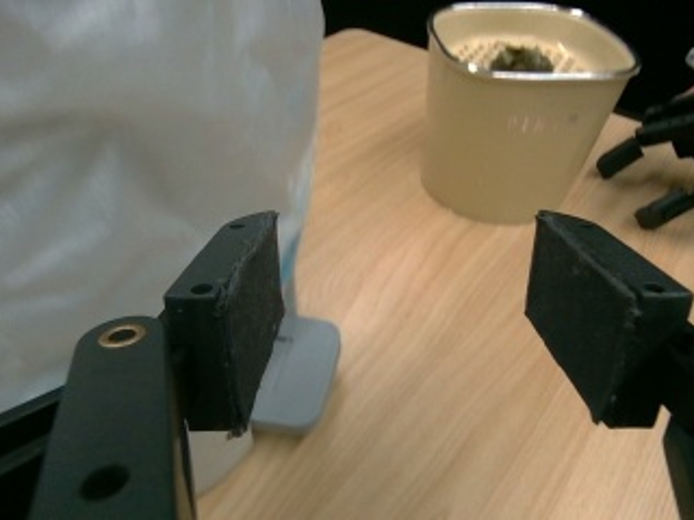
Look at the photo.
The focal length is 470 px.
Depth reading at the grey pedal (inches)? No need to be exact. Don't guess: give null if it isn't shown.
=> 10 inches
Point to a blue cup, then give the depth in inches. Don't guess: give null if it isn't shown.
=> null
